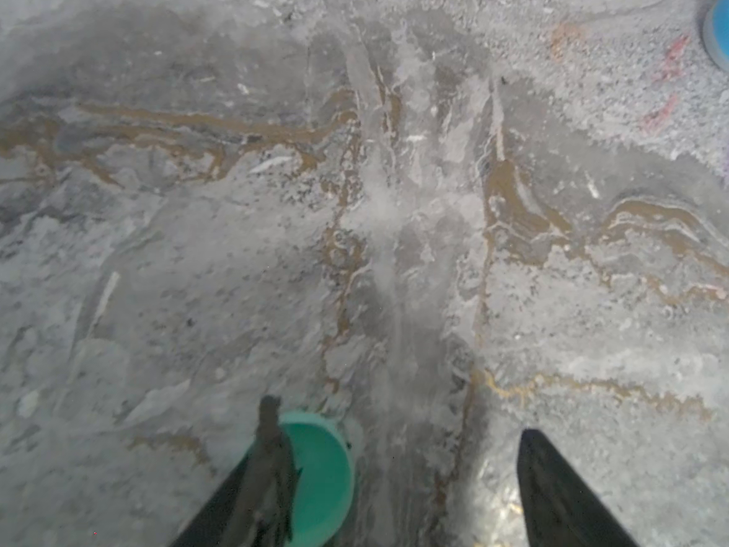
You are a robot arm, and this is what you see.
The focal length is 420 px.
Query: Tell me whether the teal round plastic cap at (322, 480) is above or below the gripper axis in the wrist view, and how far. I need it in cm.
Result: down by 0.1 cm
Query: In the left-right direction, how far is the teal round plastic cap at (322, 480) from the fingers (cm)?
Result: left by 1.8 cm
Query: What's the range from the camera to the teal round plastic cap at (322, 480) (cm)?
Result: 9.1 cm
